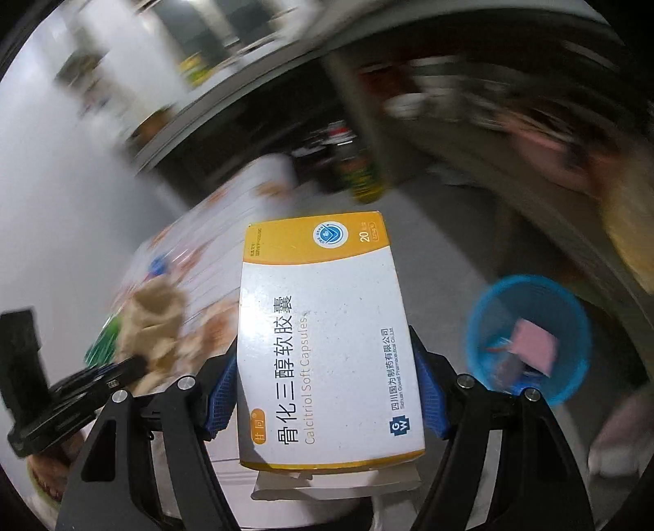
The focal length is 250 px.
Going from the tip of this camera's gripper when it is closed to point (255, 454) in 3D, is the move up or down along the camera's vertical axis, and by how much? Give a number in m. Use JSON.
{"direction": "down", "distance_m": 0.030}

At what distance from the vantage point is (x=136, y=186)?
2.906 ft

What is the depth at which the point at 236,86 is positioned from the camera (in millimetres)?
807

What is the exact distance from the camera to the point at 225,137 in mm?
1316

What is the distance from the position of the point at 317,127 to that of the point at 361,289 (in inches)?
56.81

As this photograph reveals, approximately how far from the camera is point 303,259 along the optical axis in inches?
4.41

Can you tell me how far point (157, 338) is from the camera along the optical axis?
0.296 m

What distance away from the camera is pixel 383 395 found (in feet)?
0.266

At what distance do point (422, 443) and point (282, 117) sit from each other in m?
1.481

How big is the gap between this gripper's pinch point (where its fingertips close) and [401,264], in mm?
729

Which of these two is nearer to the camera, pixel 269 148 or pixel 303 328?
pixel 303 328

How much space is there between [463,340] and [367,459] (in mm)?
613

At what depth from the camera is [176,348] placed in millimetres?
282

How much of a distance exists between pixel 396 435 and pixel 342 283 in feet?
0.213

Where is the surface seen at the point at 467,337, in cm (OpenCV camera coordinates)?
(24.9, 11.7, 37.3)

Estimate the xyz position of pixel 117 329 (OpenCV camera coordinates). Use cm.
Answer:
(-36.5, 10.5, 32.2)

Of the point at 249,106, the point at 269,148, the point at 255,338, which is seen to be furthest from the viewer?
the point at 269,148

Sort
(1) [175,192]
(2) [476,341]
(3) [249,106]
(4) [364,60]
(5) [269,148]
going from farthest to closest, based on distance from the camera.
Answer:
(5) [269,148] > (1) [175,192] > (3) [249,106] > (4) [364,60] > (2) [476,341]

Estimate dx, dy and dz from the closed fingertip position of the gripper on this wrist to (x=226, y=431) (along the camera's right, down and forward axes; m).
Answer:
(-0.085, 0.103, 0.043)

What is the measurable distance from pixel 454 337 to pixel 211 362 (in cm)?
64.1

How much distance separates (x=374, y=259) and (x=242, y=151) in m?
1.501

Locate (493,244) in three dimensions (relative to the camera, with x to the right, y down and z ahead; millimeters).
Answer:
(544, -84, 668)

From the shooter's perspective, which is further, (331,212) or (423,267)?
(331,212)

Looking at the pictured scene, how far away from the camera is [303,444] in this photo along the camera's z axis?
7.2 cm

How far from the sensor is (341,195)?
1.221 meters

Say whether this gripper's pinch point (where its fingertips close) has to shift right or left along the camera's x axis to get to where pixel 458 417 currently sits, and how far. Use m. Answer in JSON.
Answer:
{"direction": "right", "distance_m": 0.039}

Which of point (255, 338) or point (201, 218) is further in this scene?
point (201, 218)
